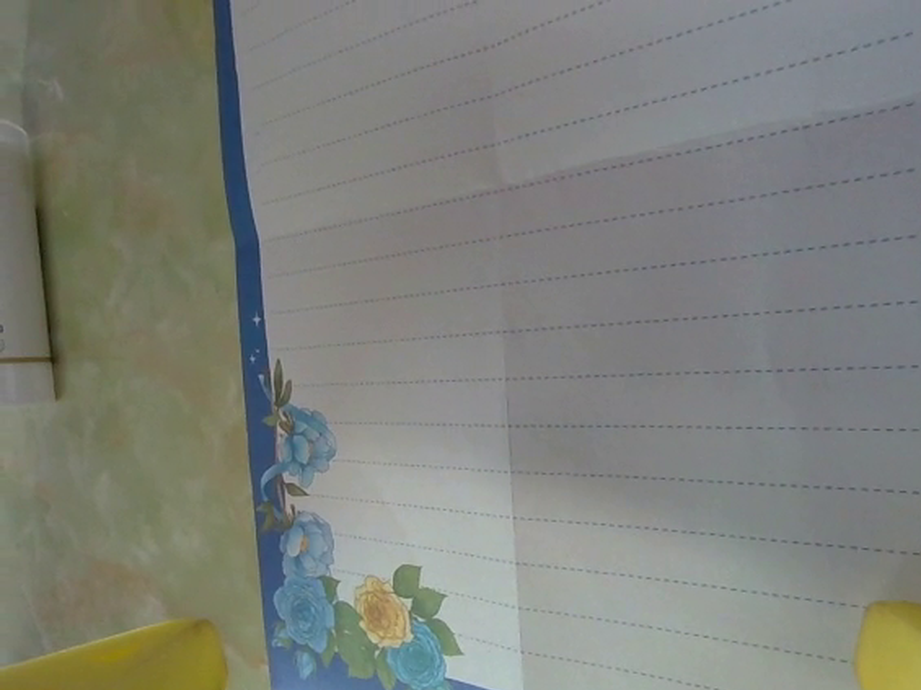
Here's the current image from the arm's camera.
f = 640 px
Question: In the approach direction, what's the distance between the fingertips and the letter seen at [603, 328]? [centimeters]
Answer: Roughly 4.2cm ahead of the tips.

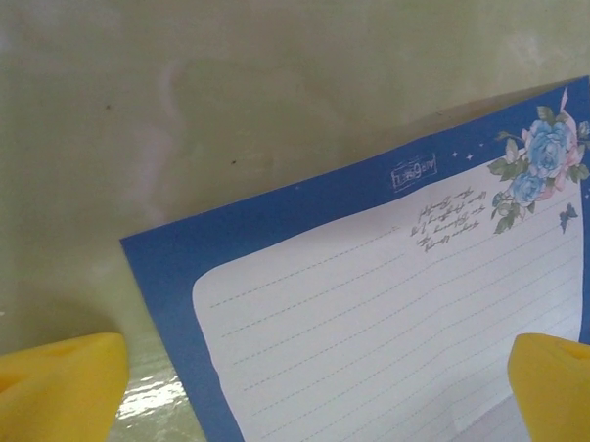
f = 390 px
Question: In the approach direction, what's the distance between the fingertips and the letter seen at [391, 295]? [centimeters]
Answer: Roughly 2.8cm ahead of the tips.

